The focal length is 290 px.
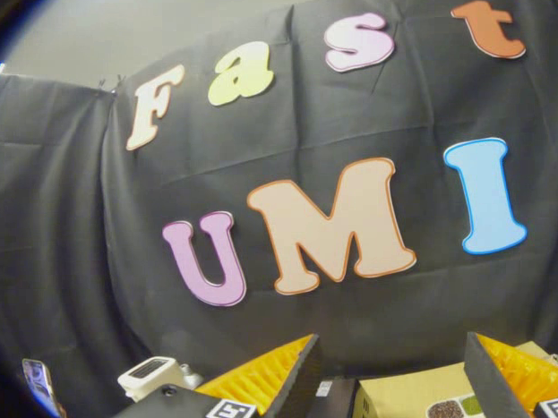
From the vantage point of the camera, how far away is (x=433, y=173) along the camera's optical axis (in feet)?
1.919

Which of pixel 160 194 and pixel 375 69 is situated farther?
pixel 160 194

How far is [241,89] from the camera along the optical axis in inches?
30.83

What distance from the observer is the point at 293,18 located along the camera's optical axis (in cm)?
74.7

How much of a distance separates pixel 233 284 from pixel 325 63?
0.713 metres

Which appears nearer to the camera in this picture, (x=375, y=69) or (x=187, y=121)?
(x=375, y=69)

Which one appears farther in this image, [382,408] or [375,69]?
[375,69]

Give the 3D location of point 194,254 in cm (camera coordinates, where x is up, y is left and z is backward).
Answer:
(-14.5, 25.9, -84.3)

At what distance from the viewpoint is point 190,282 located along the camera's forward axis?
2.827ft

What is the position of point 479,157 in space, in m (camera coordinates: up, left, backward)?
(0.143, -0.440, -0.541)

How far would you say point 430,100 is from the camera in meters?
0.583

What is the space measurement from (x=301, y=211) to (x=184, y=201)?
38.1 cm

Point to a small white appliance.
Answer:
(153, 375)

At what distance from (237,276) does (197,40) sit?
93.5 cm

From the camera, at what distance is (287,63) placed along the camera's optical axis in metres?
0.732

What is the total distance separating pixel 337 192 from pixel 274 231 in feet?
0.606

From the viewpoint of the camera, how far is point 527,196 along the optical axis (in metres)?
0.495

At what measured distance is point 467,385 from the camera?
1.484 feet
